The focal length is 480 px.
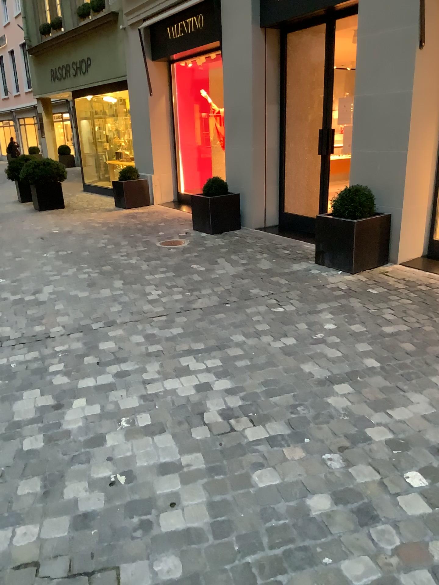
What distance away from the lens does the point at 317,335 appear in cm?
325

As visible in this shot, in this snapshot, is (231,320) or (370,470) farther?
(231,320)

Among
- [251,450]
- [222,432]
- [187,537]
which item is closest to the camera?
[187,537]

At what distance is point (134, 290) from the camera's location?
4.38 metres

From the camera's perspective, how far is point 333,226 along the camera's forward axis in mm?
4684

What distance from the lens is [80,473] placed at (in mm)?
2012

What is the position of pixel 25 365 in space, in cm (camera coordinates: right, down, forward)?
(-121, 50, 302)

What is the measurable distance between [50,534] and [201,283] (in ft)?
9.69

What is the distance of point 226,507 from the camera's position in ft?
5.86

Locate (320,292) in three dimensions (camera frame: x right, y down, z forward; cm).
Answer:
(86, 5, 411)

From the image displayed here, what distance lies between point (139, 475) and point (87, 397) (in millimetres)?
745

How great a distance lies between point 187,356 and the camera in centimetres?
303

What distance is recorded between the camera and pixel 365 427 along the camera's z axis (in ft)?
7.27

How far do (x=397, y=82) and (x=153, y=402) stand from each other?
3.67 meters

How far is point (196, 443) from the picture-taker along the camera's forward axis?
85.4 inches

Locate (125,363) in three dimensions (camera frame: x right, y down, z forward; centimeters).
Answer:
(-57, 47, 297)

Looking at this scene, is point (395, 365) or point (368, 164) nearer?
point (395, 365)

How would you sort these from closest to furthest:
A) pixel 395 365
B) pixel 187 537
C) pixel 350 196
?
pixel 187 537 < pixel 395 365 < pixel 350 196

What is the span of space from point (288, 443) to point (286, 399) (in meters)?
0.37

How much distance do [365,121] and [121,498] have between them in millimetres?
4193

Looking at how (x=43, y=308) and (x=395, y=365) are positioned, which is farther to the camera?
(x=43, y=308)

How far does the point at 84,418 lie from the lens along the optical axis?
2404mm

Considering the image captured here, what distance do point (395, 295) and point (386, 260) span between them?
98 centimetres
